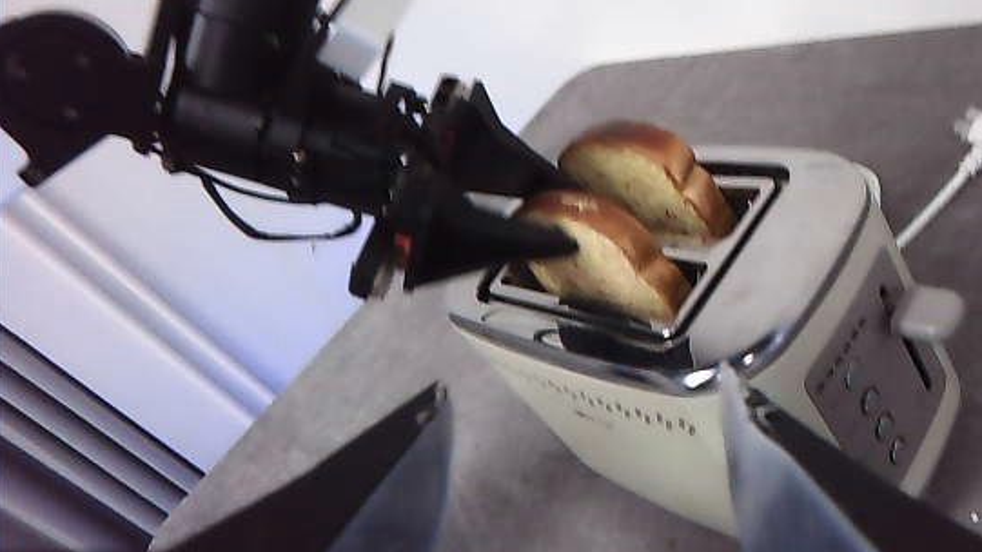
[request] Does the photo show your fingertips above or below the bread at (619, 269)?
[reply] Below
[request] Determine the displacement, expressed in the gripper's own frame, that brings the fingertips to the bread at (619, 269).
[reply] Right 13 mm, down 79 mm, forward 253 mm
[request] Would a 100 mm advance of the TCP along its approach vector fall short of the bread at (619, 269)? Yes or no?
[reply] Yes
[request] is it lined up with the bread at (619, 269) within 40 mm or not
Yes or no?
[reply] No
